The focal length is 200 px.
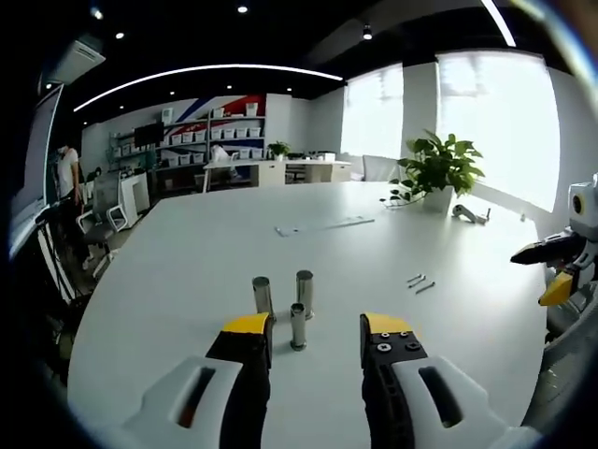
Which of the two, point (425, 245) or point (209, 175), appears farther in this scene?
point (209, 175)

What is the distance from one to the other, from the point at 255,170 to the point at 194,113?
3.356 metres

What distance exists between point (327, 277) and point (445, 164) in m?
0.714

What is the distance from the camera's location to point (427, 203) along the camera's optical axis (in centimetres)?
79.3

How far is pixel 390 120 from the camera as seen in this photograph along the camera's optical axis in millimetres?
2913

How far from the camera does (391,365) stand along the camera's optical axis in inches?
2.31

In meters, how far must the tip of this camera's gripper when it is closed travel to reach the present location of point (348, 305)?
0.160

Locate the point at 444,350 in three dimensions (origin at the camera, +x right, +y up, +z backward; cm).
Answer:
(16.5, -15.2, -17.0)

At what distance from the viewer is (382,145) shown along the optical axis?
320.0 centimetres

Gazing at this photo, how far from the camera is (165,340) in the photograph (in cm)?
16.4

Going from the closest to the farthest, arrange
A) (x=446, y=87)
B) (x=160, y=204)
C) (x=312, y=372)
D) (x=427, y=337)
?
(x=312, y=372)
(x=427, y=337)
(x=160, y=204)
(x=446, y=87)

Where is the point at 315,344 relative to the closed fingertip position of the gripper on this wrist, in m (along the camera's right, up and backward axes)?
(0.001, -0.074, -0.082)

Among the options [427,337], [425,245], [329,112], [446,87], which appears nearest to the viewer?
[427,337]

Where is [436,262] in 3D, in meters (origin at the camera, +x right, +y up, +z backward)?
(0.274, -0.074, -0.367)

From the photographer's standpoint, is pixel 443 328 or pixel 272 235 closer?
pixel 443 328

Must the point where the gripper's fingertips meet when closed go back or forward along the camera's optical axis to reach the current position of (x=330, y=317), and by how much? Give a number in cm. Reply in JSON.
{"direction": "forward", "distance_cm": 12.4}

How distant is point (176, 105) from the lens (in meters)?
3.665

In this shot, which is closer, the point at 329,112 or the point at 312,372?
the point at 312,372

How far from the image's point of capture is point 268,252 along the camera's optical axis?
389 millimetres

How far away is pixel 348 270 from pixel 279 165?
110.12 inches

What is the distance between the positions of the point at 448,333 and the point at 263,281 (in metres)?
0.252

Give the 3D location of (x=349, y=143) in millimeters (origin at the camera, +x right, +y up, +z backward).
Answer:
(846, 1877, -4045)

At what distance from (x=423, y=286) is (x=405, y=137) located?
2975 millimetres

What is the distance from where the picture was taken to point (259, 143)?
4.799m

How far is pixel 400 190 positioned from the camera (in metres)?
0.832

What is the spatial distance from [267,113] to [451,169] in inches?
208.52

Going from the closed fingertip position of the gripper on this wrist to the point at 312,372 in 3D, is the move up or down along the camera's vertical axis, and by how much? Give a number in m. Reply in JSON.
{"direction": "down", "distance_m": 0.088}
